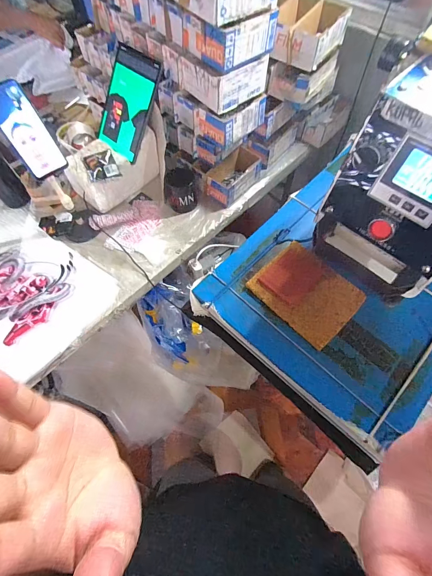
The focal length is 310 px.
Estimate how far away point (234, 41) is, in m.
0.617
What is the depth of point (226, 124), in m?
0.737
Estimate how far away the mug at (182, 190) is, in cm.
87.6
